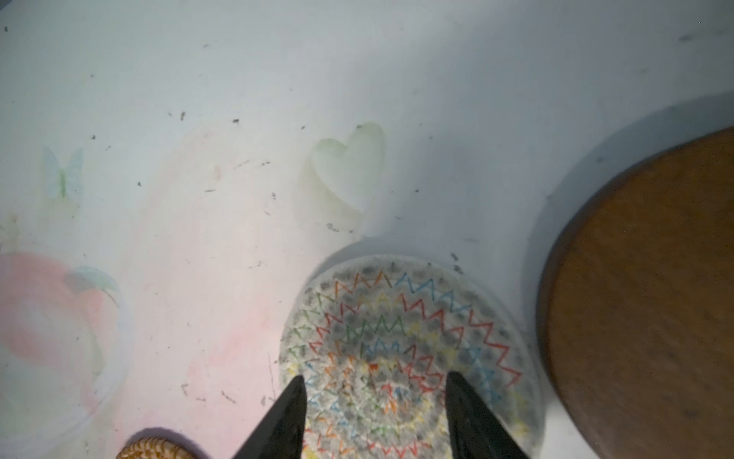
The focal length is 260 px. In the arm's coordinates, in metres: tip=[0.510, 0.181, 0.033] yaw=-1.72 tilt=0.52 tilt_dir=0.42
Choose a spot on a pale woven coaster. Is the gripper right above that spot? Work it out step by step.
Pale woven coaster: at (397, 349)
Going straight down, the gripper lands at: (381, 366)
Offset right in the image ≈ 0.007 m
Offset up in the image ≈ 0.008 m
Image right, in the arm's axes = (cos(yaw), sin(yaw)) = (cos(-1.72), sin(-1.72)) = (-0.149, -0.989)
Image up, in the arm's axes = (-sin(yaw), cos(yaw)) = (0.989, -0.149)
Move = offset right × image right + offset up × image up = 0.007 × (-0.149, -0.989) + 0.008 × (0.989, -0.149) = (0.007, -0.008) m
Target = tip + move = (0.510, 0.181) + (0.007, -0.008) = (0.517, 0.173) m
Distance to move = √(0.007² + (-0.008)²) = 0.011 m
Lined up (within 0.02 m)? 0.011 < 0.02, so yes
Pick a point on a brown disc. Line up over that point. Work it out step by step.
Brown disc: at (643, 297)
Going straight down, the gripper lands at: (381, 366)
Offset right in the image ≈ 0.083 m
Offset up in the image ≈ 0.035 m
Image right, in the arm's axes = (cos(yaw), sin(yaw)) = (cos(-1.72), sin(-1.72)) = (-0.149, -0.989)
Image up, in the arm's axes = (-sin(yaw), cos(yaw)) = (0.989, -0.149)
Move = offset right × image right + offset up × image up = 0.083 × (-0.149, -0.989) + 0.035 × (0.989, -0.149) = (0.022, -0.087) m
Target = tip + move = (0.510, 0.181) + (0.022, -0.087) = (0.532, 0.094) m
Distance to move = √(0.022² + (-0.087)²) = 0.090 m
Already lined up (within 0.02 m)? 0.090 ≥ 0.02, so no
